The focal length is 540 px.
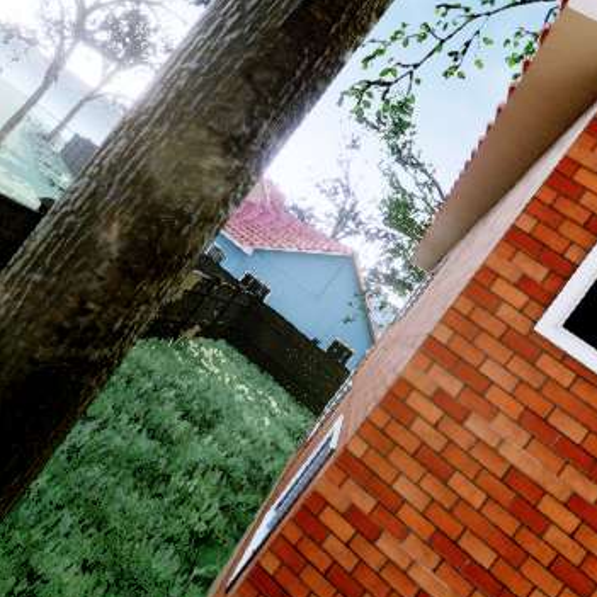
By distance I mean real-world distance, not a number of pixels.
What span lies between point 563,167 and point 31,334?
3757mm

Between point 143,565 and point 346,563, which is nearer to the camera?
point 346,563

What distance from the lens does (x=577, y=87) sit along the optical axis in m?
4.62

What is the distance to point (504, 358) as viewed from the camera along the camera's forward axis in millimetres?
4035

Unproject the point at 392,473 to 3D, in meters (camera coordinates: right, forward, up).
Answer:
(0.62, 4.07, -1.17)

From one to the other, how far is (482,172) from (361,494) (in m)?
5.05

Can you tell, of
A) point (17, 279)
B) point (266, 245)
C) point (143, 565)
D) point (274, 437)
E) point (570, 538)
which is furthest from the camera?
point (266, 245)

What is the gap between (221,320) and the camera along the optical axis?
20489mm

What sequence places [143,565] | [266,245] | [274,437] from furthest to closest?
[266,245]
[274,437]
[143,565]

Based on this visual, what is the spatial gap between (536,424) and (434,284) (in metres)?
4.43

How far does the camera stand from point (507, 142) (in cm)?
627

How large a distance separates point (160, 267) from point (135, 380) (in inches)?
366

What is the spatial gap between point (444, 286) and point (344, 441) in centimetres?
237

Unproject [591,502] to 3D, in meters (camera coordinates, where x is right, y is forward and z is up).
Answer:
(1.83, 3.93, -1.25)

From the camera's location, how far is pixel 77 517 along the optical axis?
21.0 feet

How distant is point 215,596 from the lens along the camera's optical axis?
18.3 ft

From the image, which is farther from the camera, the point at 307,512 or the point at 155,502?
the point at 155,502

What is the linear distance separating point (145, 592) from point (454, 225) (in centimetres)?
781

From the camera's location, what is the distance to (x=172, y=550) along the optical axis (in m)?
7.18

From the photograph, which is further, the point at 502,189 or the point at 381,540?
the point at 502,189

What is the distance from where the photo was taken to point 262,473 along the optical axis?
1202 cm

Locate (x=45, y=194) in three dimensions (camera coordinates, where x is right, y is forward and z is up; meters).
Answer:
(-11.51, 23.24, 4.68)

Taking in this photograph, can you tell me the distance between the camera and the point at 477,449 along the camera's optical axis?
13.2 feet
